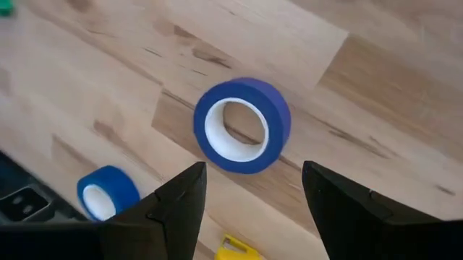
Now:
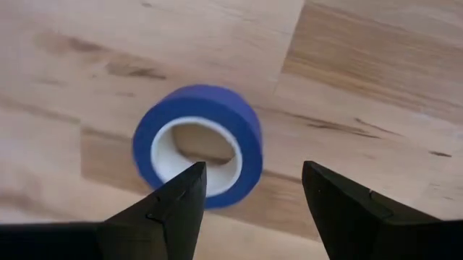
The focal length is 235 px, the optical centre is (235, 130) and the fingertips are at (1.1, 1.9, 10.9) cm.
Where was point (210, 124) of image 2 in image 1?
[253, 109]
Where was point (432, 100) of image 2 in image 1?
[445, 139]
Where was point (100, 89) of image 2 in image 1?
[183, 64]
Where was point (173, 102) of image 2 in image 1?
[232, 85]
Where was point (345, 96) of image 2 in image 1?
[366, 116]
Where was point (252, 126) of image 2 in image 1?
[284, 120]
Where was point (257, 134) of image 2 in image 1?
[285, 128]
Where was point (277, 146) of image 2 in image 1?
[299, 141]
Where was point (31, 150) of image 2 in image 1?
[125, 96]
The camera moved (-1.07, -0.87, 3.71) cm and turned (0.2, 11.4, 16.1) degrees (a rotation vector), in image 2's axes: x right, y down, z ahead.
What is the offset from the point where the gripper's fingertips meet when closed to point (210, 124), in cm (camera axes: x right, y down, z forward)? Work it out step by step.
Match in image 1: (253, 109)
Lens distortion: small
With the camera's turn undone = (253, 109) rotated by (-0.2, -11.4, -16.1) degrees = (200, 112)
Shift in y = 112 - 124 = -12 px
Pixels from centre = 112 - 130 = -18 px
Depth = (focal length · move down - pixels from centre · move ahead) / shift = (235 · (-0.87) - (-18) · 3.71) / (-12) = (-204.45 - (-66.78)) / (-12) = -137.67 / (-12) = 11.5 cm
Right of the camera = (x - centre x) · depth / focal length = (210 - 235) · 11.5 / 235 = -1.2 cm
Down from the camera = (y - centre y) · depth / focal length = (124 - 130) · 11.5 / 235 = -0.3 cm
Offset = (right, down, depth) - fingertips = (-1.2, -0.3, 11.5) - (1.1, 1.9, 10.9) = (-2.3, -2.2, 0.6) cm
Between the fingers? no
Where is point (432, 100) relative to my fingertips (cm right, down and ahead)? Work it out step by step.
Match in image 1: (445, 139)
Lens distortion: small
With the camera's turn undone = (445, 139) rotated by (-0.2, -11.4, -16.1) degrees = (369, 94)
Shift in x = 369 - 432 = -63 px
Pixels from centre = 369 - 235 = 134 px
Depth = (focal length · move right - pixels from centre · move ahead) / shift = (235 · (-1.07) - 134 · 3.71) / (-63) = (-251.45 - 497.14) / (-63) = -748.59 / (-63) = 11.9 cm
Right of the camera = (x - centre x) · depth / focal length = (432 - 235) · 11.9 / 235 = 10.0 cm
Down from the camera = (y - centre y) · depth / focal length = (100 - 130) · 11.9 / 235 = -1.5 cm
Offset = (right, down, depth) - fingertips = (10.0, -1.5, 11.9) - (1.1, 1.9, 10.9) = (8.9, -3.4, 1.0) cm
Between the fingers? no
